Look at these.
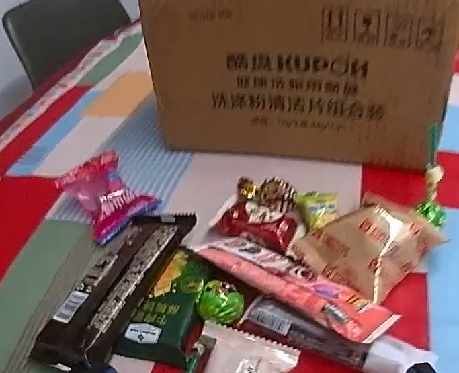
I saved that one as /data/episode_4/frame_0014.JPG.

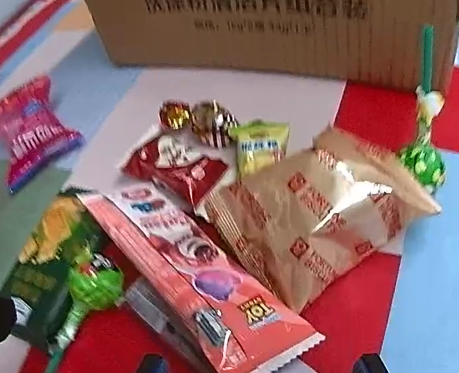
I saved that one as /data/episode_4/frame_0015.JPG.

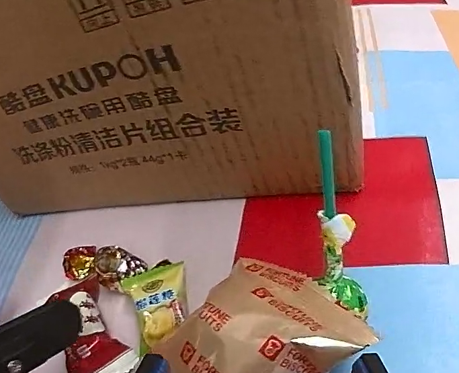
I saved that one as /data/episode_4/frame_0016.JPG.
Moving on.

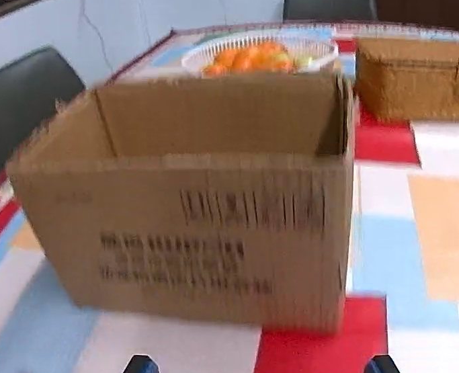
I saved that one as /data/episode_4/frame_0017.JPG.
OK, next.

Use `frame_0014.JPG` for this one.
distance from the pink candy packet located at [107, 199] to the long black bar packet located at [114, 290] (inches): 4
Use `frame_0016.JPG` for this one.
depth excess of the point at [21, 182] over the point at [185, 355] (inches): 4
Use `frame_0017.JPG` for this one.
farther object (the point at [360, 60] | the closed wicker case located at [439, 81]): point at [360, 60]
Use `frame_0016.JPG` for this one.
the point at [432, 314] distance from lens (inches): 6
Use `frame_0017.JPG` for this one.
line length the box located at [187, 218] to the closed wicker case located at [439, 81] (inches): 18
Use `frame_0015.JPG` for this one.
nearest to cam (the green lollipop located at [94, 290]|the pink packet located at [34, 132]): green lollipop
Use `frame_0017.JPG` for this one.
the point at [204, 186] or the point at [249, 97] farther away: point at [249, 97]
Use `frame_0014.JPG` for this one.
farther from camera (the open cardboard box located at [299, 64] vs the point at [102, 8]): point at [102, 8]
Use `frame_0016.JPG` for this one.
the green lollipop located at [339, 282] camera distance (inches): 5
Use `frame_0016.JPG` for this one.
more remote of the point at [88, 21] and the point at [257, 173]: point at [257, 173]
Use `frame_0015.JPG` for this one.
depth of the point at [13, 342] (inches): 7
